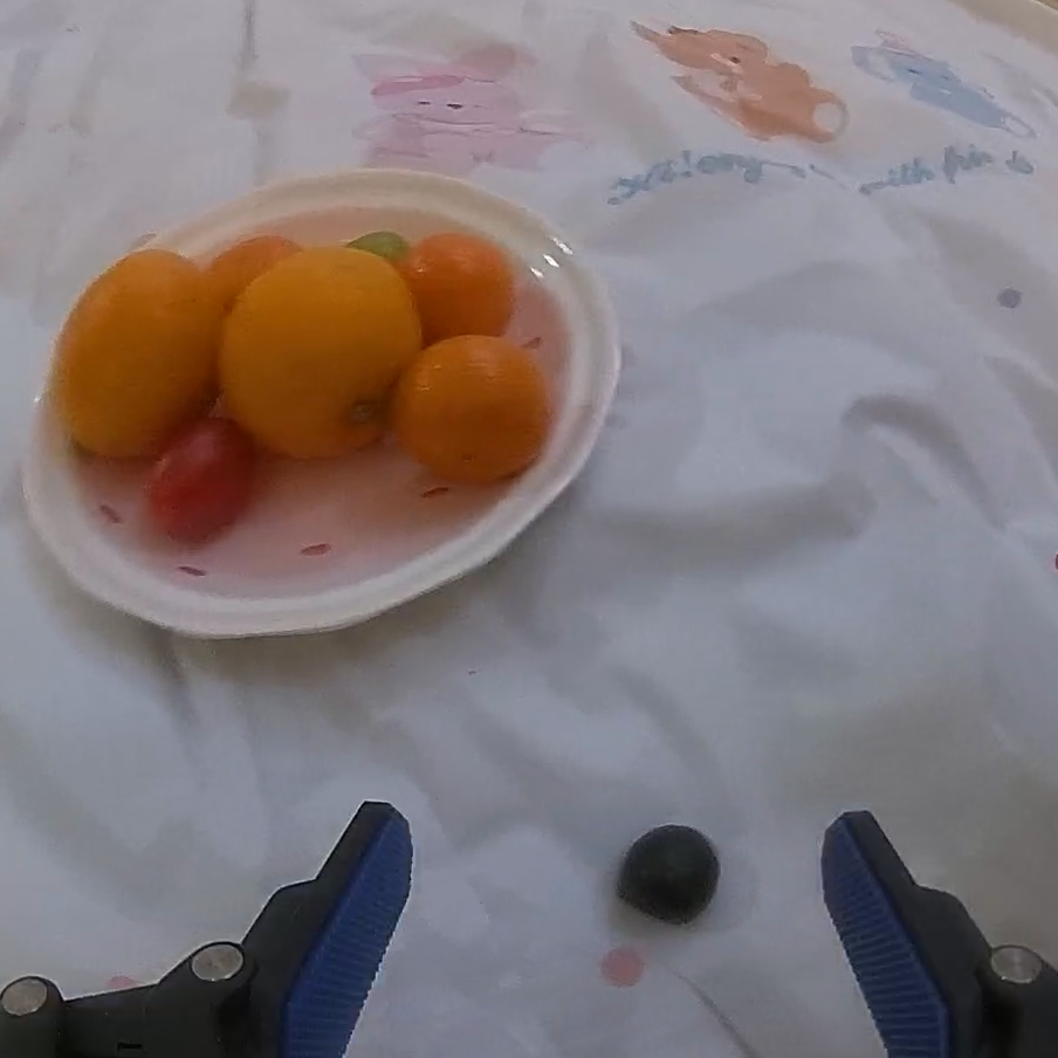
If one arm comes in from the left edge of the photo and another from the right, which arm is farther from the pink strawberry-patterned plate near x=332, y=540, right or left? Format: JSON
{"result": "right"}
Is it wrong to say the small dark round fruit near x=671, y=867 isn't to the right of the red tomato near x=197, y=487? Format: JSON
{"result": "yes"}
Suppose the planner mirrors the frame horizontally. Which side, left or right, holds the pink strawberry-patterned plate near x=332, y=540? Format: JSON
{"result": "right"}
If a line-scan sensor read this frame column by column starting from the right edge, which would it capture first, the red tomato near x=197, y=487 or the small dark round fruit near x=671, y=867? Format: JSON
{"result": "the small dark round fruit"}
